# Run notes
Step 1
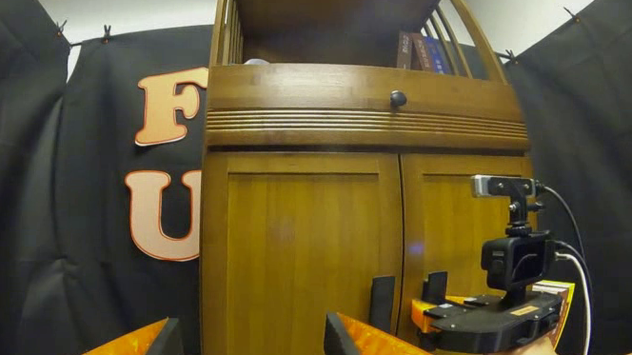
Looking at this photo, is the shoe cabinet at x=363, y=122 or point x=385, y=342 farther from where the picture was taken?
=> shoe cabinet at x=363, y=122
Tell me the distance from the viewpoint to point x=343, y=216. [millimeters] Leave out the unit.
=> 436
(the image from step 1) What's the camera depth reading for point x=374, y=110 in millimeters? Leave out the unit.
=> 463
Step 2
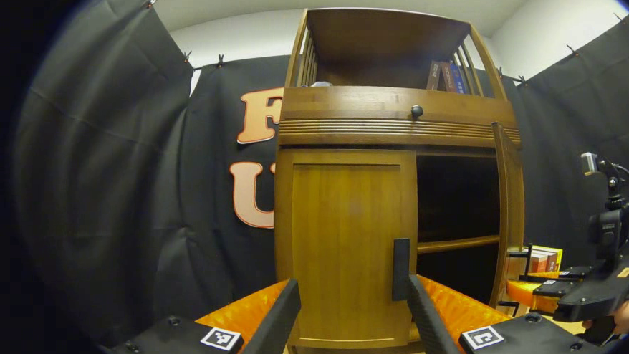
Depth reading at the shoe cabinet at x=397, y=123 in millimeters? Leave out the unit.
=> 449
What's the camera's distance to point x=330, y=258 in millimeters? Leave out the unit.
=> 440
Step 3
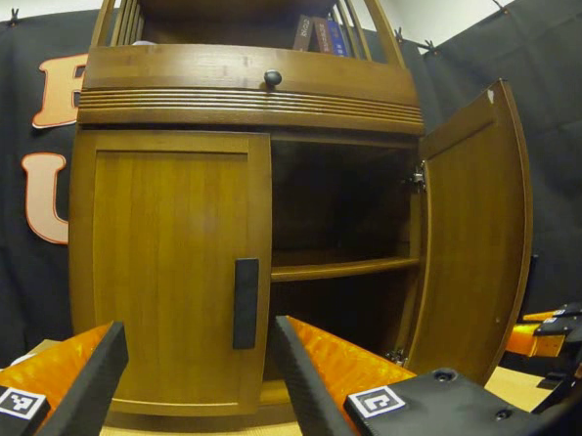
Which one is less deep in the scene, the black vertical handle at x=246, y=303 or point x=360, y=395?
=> point x=360, y=395
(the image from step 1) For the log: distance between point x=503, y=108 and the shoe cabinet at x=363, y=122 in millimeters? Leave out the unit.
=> 310
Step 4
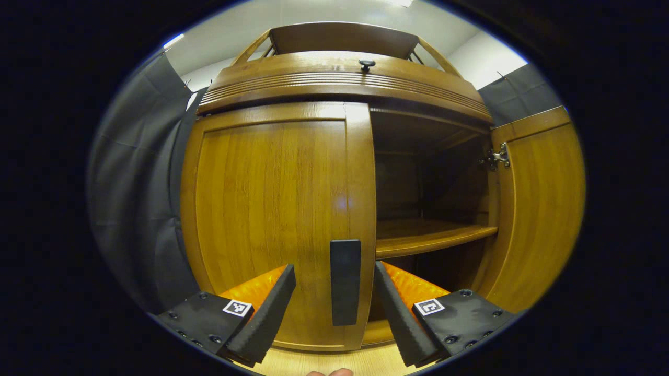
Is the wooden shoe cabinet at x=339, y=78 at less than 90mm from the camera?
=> No
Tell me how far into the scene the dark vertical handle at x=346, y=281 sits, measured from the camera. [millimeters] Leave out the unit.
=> 167
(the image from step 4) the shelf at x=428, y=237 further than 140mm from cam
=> Yes
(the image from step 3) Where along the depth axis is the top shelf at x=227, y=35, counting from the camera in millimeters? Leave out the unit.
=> 806
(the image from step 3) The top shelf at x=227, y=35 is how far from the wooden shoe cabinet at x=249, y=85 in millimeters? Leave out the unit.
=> 566
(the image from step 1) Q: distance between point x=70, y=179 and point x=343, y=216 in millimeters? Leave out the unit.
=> 931
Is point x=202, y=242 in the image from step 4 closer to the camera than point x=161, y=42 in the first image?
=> Yes
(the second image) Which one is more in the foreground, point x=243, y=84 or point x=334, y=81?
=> point x=334, y=81
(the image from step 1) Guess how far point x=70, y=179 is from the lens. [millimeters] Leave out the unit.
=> 786
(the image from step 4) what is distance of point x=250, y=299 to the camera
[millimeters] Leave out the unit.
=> 76
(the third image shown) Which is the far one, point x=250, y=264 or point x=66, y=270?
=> point x=66, y=270
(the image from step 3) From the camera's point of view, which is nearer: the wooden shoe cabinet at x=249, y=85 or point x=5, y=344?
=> wooden shoe cabinet at x=249, y=85
